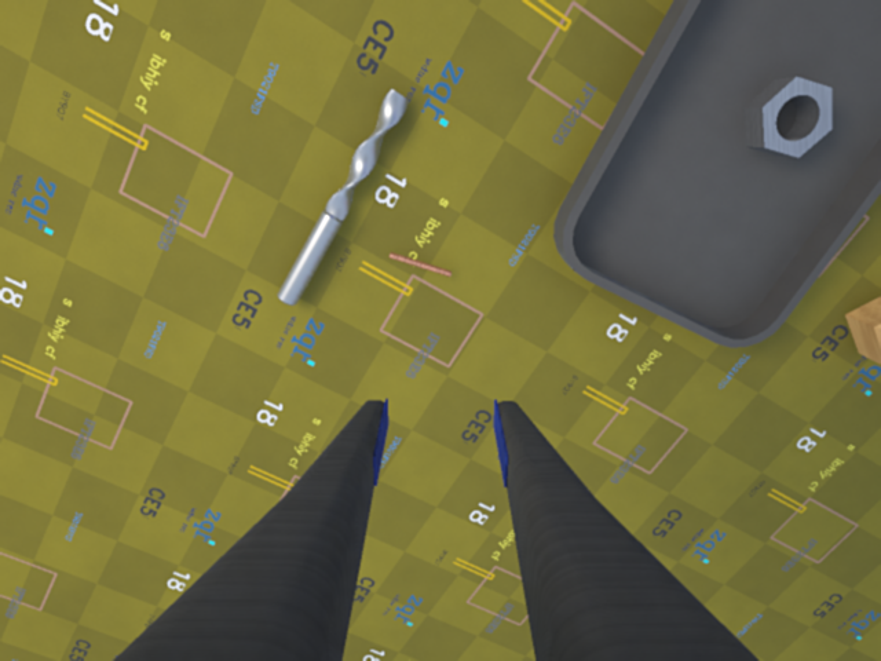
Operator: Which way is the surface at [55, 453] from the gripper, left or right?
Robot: left
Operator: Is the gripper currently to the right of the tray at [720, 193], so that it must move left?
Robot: No
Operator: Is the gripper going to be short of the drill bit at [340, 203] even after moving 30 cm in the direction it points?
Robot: No
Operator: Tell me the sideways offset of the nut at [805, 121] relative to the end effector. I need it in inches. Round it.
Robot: 7 to the right
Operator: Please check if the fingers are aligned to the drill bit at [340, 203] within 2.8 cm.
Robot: No
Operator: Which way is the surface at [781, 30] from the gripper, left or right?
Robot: right
